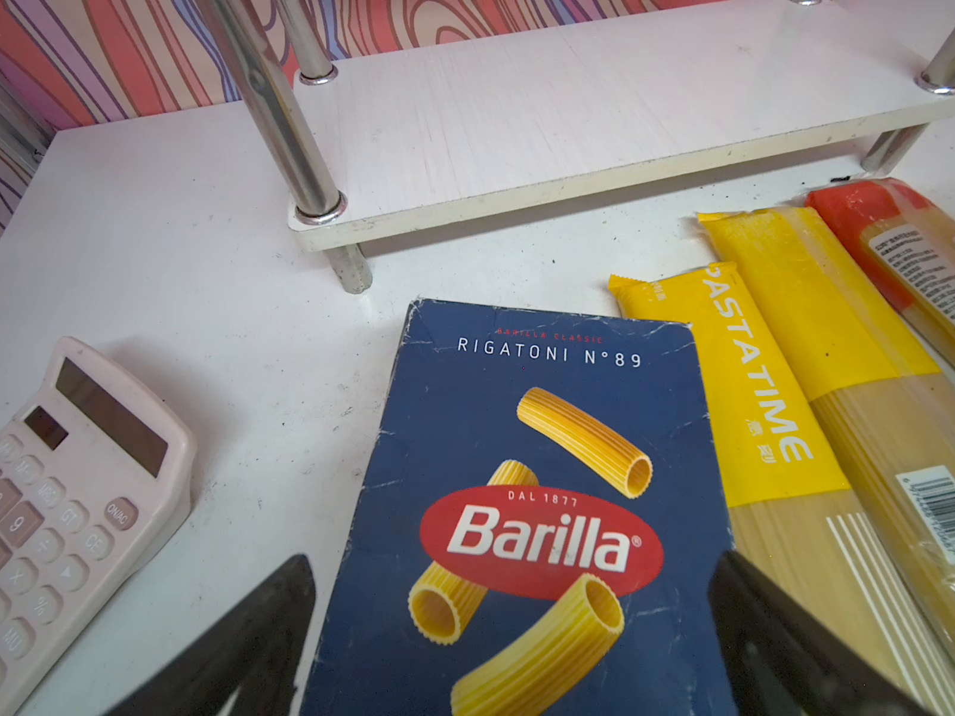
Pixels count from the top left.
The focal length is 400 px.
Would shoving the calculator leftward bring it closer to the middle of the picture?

no

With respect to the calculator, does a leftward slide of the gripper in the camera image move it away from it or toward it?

toward it

